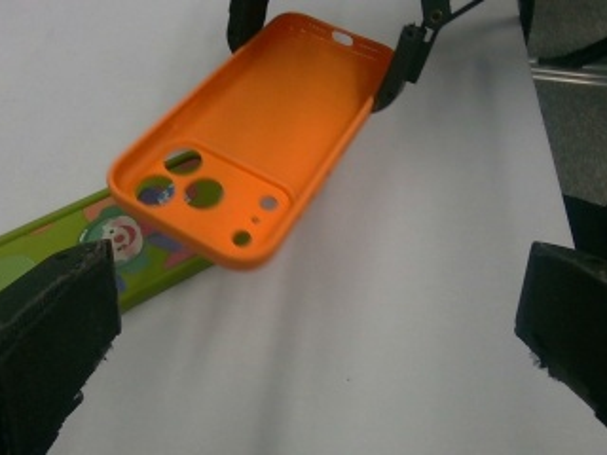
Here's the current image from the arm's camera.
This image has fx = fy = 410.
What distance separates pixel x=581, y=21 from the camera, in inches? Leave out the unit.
56.7
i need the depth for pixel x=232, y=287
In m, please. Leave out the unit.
0.230
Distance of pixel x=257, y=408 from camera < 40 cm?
yes
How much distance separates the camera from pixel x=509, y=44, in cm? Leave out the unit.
34.7
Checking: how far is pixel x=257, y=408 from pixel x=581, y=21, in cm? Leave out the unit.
175.7
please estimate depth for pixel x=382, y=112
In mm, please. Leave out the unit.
302
